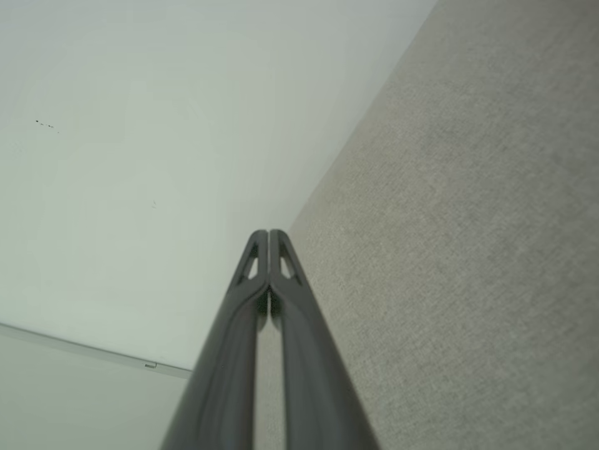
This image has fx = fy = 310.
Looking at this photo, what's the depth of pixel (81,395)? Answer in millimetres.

895 millimetres.

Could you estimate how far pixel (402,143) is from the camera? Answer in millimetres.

294 millimetres.

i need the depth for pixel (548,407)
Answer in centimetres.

13.7 centimetres.

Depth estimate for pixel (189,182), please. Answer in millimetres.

659 millimetres.

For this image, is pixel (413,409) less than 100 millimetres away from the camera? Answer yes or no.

No.

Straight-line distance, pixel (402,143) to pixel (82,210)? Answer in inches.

28.4 inches.

